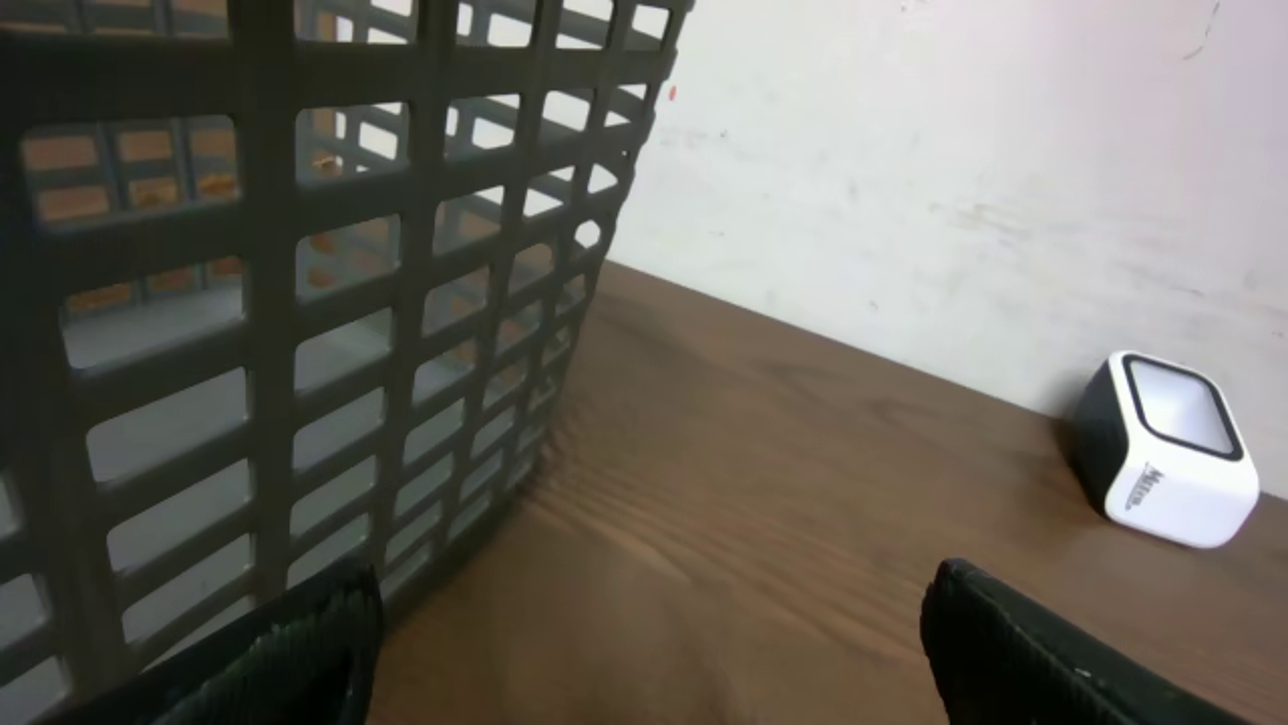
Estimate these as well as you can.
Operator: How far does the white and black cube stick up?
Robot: It's 8.5 cm tall.
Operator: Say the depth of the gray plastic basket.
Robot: Somewhere near 11.7 cm.
